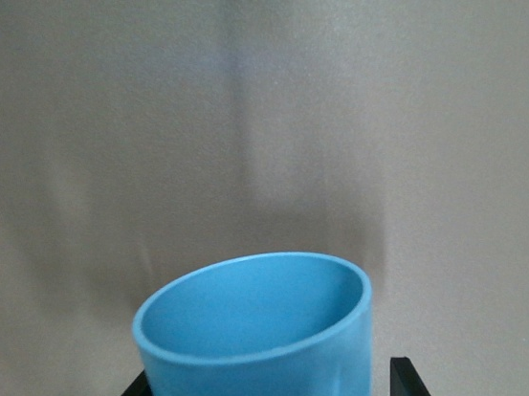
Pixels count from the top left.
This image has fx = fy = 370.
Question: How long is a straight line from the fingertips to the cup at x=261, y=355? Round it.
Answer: about 7 cm

